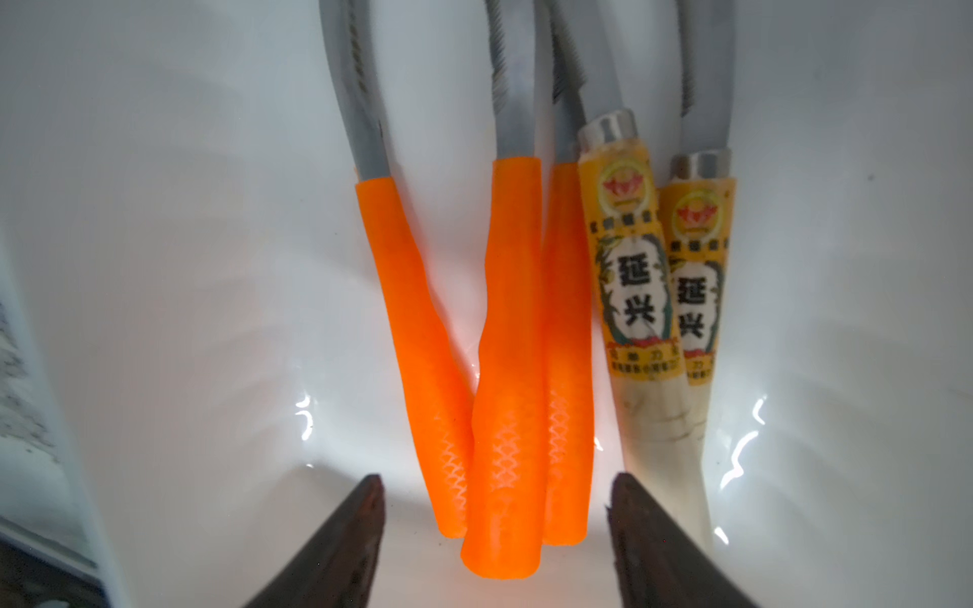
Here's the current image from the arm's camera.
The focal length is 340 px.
If you rotated the image a half turn, which side of the yellow label at 620,197 would the orange-handled sickle at 434,383 be on, left or right?
right

Turn the image a quarter turn anticlockwise: which of the orange-handled sickle at 434,383 or the yellow label at 620,197 is then nearer the right-hand edge?
the orange-handled sickle

To line the yellow label at 620,197 up vertically with the orange-handled sickle at 434,383 in the picture, must the yellow label at 620,197 slide to the left?
yes

